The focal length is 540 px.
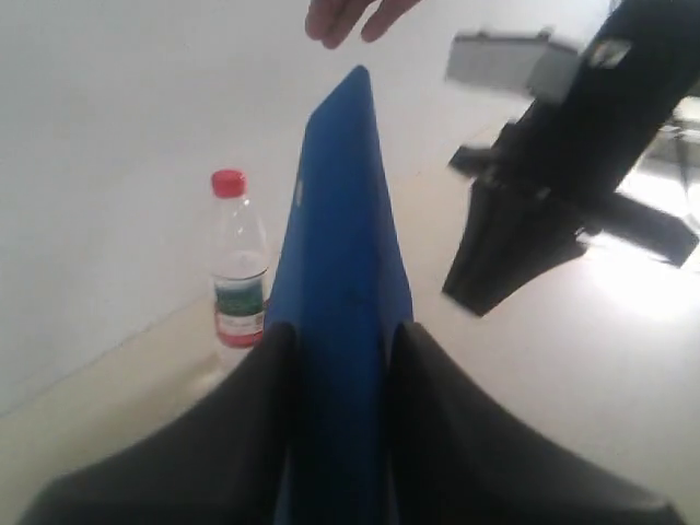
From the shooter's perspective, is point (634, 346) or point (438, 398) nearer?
point (438, 398)

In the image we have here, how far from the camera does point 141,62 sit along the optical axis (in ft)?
1.700

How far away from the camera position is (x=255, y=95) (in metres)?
0.652

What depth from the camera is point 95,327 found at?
579 millimetres

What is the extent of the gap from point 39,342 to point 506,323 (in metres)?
0.518

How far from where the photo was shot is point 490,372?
59.5cm

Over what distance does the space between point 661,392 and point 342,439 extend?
59.0 cm

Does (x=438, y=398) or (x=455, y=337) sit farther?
(x=455, y=337)

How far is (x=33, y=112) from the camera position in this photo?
1.485 ft

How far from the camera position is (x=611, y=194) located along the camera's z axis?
0.293m

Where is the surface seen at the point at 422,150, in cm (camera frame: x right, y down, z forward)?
(15.2, -17.8, 109.5)

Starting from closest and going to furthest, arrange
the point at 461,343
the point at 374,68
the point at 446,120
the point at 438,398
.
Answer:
1. the point at 438,398
2. the point at 461,343
3. the point at 374,68
4. the point at 446,120

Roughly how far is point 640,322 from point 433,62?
58.0 cm

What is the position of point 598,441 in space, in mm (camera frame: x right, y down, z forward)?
(238, 192, 515)

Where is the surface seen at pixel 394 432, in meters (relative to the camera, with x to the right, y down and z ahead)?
(0.006, 0.026, 0.073)

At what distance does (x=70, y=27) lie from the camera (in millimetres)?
456

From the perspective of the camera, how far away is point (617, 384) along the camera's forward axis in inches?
22.92

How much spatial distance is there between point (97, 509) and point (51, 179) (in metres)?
0.501

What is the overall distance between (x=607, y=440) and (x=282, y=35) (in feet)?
1.849

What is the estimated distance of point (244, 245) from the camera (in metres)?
0.528

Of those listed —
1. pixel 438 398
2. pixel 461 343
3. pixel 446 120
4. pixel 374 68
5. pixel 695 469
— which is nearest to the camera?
pixel 438 398

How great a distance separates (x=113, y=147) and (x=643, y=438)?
1.899ft

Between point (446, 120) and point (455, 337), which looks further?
point (446, 120)
